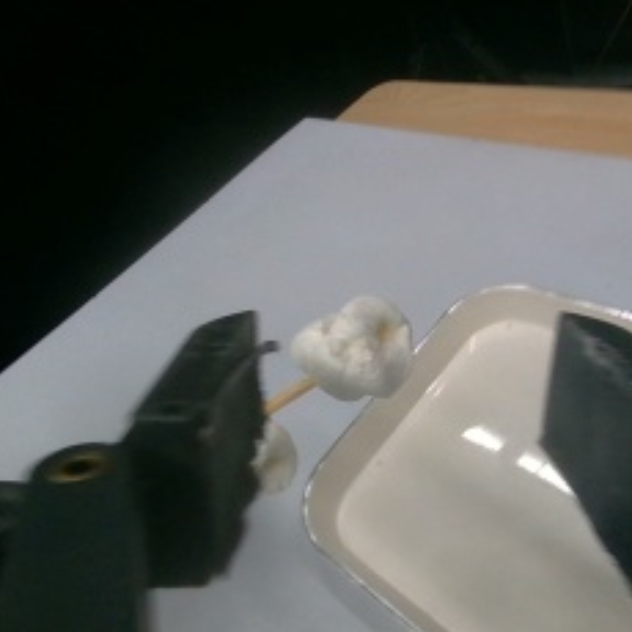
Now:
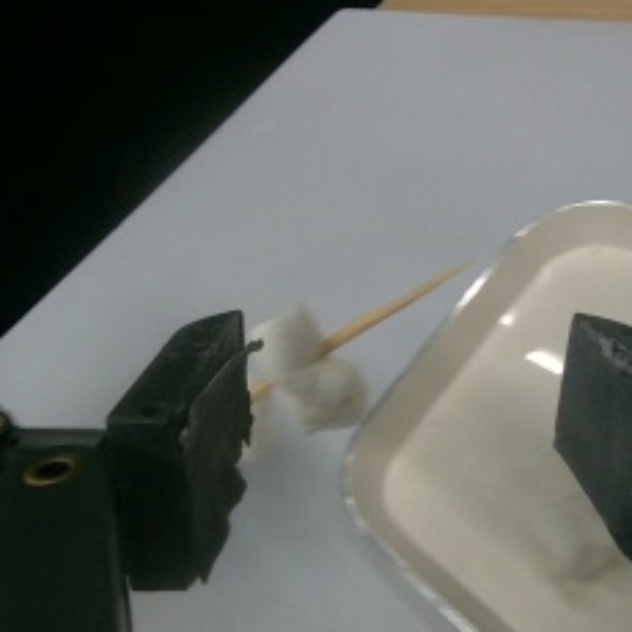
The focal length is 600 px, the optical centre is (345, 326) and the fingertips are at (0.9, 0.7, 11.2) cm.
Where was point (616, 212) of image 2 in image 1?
[526, 295]
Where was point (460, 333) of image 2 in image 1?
[401, 391]
